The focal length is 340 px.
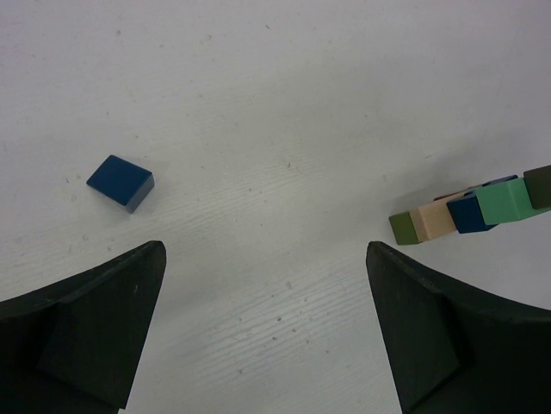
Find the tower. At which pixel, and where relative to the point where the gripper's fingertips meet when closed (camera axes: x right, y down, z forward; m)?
[482,207], offset (0.177, -0.026, 0.130)

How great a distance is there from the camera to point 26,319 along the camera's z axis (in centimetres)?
7.0

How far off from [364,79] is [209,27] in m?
0.164

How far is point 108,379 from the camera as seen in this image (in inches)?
4.02

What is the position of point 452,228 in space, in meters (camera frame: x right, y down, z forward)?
(0.158, 0.017, 0.306)

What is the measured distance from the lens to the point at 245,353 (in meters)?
0.269

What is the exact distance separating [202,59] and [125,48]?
0.064 metres

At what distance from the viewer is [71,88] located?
26.0 cm

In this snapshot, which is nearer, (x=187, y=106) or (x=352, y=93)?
(x=187, y=106)

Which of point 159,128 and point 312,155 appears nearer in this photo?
point 159,128

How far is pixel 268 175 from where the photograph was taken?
30.0 centimetres

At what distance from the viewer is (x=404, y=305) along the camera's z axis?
0.106 meters

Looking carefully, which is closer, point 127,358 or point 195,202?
point 127,358

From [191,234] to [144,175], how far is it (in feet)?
0.202

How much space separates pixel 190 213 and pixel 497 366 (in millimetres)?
242

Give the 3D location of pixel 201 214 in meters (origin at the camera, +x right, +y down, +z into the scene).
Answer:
(-0.066, 0.004, 0.276)

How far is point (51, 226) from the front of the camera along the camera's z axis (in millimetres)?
241

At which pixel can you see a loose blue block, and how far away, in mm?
[120, 182], 236 mm

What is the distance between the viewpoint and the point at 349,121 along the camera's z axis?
0.339 m
